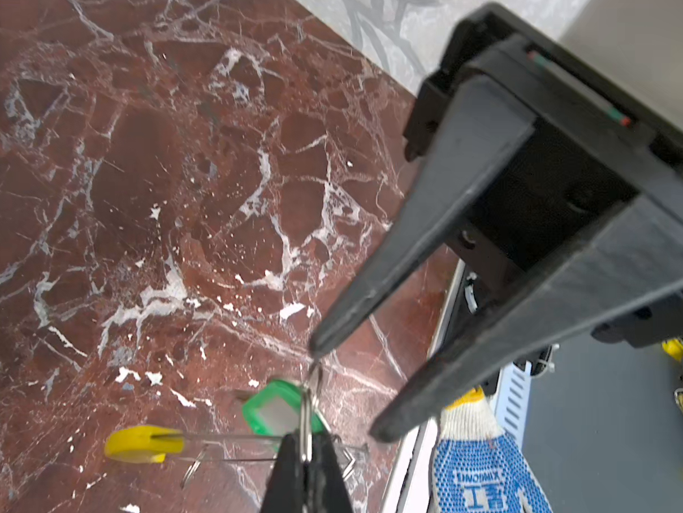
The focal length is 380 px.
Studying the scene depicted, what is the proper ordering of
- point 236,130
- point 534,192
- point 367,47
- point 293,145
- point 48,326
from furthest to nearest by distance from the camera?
point 367,47
point 293,145
point 236,130
point 48,326
point 534,192

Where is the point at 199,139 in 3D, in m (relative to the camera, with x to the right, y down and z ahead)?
(-0.156, -0.120, 0.399)

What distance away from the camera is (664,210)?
0.094m

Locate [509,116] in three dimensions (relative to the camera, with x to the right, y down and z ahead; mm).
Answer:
(42, -33, 99)

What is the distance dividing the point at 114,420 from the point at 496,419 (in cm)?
36.1

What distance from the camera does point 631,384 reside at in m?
0.551

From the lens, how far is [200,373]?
1.041 ft

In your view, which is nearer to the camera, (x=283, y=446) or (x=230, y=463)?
(x=283, y=446)

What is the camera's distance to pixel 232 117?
43.0 centimetres

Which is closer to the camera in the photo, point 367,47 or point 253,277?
point 253,277

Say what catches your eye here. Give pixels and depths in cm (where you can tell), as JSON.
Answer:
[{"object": "red marble table", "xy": [148, 165], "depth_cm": 36.3}, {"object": "yellow plastic sleeve", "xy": [143, 444]}, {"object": "small green plastic key tag", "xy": [274, 417]}]

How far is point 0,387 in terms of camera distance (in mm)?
254

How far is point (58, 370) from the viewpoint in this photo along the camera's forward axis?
0.895 ft

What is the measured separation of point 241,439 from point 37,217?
24.5cm

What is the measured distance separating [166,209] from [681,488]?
677 mm

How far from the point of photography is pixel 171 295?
1.077 feet

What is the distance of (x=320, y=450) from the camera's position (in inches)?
3.39

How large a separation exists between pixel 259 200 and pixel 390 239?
330 millimetres
